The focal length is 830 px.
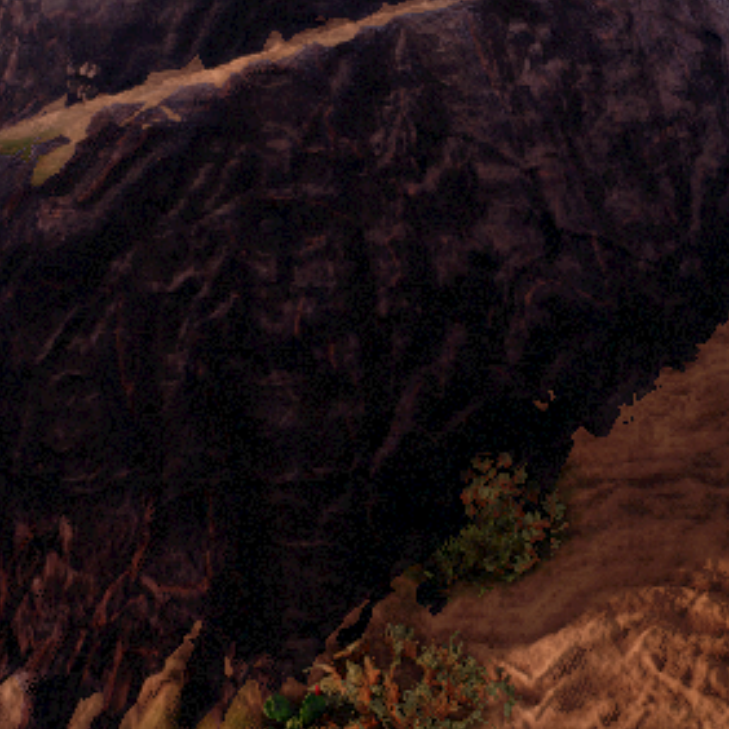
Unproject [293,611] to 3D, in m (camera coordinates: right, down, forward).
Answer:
(-0.39, 1.47, 5.45)

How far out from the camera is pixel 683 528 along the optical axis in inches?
209

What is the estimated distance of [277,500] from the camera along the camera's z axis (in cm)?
586

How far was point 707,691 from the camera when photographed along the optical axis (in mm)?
4294

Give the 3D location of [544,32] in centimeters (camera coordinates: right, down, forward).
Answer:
(191, -353, 822)

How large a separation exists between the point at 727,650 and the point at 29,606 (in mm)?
4292

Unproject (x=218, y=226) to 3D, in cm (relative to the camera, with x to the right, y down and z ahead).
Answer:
(-113, -114, 677)

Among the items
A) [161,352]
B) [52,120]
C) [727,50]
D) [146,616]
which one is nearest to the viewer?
[146,616]

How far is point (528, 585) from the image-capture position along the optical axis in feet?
17.9

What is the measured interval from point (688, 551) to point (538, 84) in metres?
4.95

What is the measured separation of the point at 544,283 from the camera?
745 cm

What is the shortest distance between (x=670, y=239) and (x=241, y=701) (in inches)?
223

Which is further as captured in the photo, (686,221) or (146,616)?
(686,221)

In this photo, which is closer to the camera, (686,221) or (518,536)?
(518,536)

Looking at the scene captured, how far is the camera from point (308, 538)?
5.74m

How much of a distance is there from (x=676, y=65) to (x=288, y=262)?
16.9ft

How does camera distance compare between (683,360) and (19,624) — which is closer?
(19,624)

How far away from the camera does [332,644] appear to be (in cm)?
534

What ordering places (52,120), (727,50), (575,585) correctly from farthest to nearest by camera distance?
(727,50), (52,120), (575,585)

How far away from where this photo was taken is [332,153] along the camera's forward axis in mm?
7159

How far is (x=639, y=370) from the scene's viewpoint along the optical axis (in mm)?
7146

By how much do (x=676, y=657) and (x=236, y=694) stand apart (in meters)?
2.51

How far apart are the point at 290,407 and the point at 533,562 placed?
202cm
